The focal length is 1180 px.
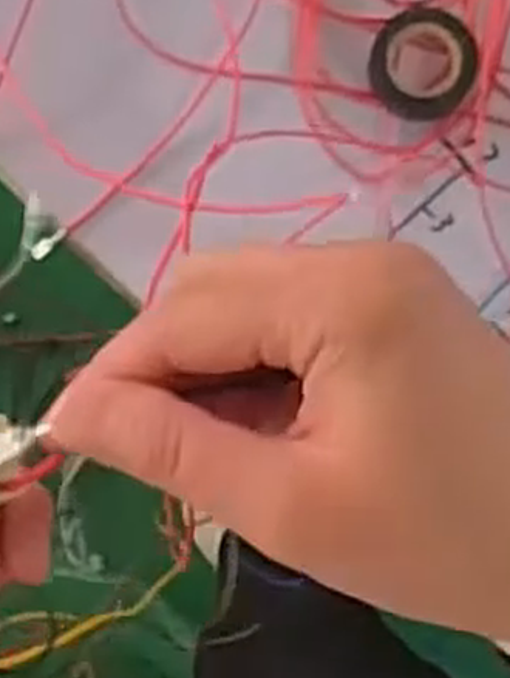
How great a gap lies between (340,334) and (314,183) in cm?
38.3

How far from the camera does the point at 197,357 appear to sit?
0.257m

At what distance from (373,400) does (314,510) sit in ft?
0.084

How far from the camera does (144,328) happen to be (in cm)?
26.2

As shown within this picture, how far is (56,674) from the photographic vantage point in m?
1.284

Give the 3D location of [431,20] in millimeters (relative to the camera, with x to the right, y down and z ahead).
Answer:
(88, -158, 600)

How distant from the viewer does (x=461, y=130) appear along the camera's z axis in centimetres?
61.2

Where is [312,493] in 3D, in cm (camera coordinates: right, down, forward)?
(1.2, 3.2, 24.1)

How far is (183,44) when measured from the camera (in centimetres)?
60.7

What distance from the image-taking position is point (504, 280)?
2.021ft

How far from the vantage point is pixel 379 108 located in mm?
615

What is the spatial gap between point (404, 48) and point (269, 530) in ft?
1.397

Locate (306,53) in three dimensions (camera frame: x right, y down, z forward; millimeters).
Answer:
(26, -146, 614)

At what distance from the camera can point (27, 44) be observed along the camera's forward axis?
1.918ft

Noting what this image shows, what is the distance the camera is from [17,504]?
294 mm
